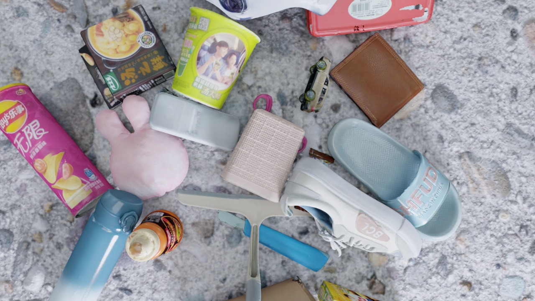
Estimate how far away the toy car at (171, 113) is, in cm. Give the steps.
Opposite edges: (165, 87), (165, 133)
Actual size ≈ 7.0 cm
Apparent size = 133 − 87 = 46 px
Focal length ≈ 380 px
Depth = focal length × actual size / apparent size = 380 × 7.0 / 46 = 57.8 cm
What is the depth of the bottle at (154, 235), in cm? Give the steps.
Opposite edges: (176, 215), (134, 260)
Actual size ≈ 8.6 cm
Apparent size = √((176 − 134)² + (260 − 215)²) = 62 px
Depth = focal length × actual size / apparent size = 380 × 8.6 / 62 = 52.7 cm
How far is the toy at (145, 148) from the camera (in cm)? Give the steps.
Opposite edges: (124, 98), (173, 190)
Actual size ≈ 15.9 cm
Apparent size = √((173 − 124)² + (190 − 98)²) = 104 px
Depth = focal length × actual size / apparent size = 380 × 15.9 / 104 = 58.1 cm
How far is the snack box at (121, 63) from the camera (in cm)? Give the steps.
Opposite edges: (106, 19), (144, 91)
Actual size ≈ 12.8 cm
Apparent size = √((144 − 106)² + (91 − 19)²) = 81 px
Depth = focal length × actual size / apparent size = 380 × 12.8 / 81 = 60.0 cm
